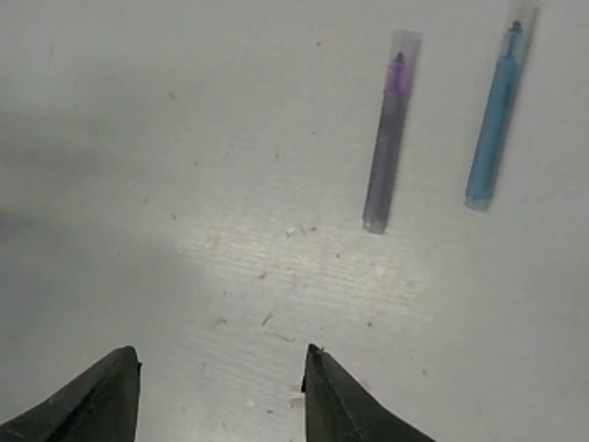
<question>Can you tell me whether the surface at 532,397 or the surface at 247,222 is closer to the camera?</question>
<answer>The surface at 532,397</answer>
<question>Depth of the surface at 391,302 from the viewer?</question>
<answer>37.8 centimeters</answer>
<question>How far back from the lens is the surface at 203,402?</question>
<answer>40.3 centimeters</answer>
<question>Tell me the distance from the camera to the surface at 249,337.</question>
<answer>40.3 centimeters</answer>
